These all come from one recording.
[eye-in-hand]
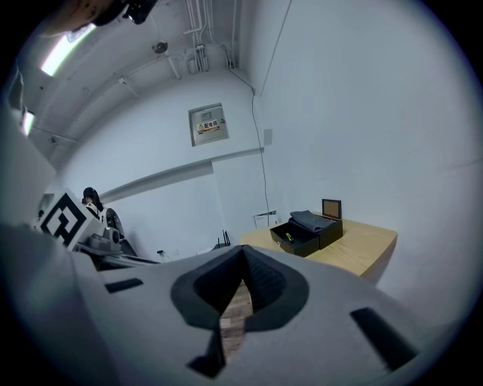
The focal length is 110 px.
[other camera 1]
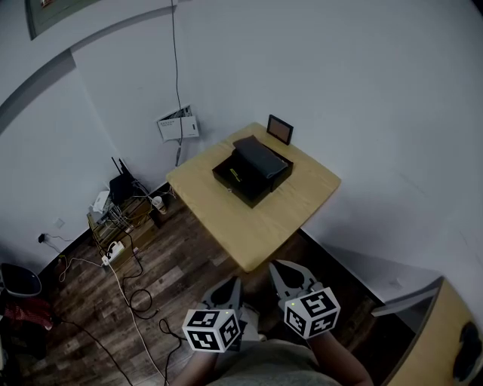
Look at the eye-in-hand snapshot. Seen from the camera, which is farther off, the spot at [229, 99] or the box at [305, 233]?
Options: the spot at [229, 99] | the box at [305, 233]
the spot at [229, 99]
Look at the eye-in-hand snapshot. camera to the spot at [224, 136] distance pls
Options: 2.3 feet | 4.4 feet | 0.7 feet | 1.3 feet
4.4 feet
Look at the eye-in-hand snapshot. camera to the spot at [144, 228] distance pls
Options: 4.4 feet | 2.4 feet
4.4 feet
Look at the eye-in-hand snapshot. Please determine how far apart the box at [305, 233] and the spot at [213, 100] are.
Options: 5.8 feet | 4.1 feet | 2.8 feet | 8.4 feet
5.8 feet
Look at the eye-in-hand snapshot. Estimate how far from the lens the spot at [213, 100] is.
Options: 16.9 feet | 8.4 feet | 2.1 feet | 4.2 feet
4.2 feet
